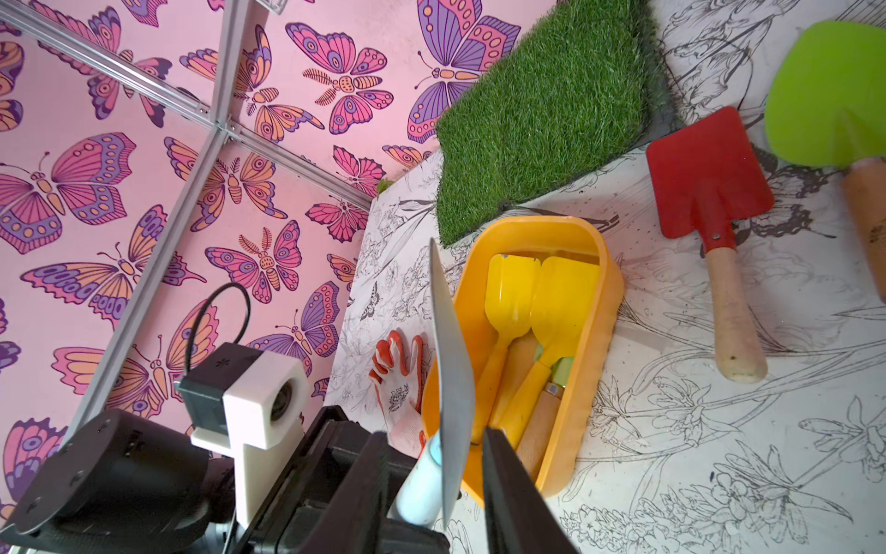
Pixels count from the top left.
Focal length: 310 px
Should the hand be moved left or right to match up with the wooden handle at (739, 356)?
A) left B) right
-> B
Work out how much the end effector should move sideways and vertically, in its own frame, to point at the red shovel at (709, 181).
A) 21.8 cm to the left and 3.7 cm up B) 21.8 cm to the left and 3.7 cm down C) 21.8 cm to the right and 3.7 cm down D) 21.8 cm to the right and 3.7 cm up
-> D
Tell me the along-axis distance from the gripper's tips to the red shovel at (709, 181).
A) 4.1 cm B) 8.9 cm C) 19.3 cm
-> C
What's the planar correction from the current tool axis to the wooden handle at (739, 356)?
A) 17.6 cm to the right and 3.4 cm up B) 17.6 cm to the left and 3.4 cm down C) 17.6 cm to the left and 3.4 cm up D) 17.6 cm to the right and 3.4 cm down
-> D
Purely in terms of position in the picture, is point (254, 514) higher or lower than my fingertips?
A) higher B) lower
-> B
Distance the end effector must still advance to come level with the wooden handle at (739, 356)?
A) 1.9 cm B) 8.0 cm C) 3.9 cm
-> B
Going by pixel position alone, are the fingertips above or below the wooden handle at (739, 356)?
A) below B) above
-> A
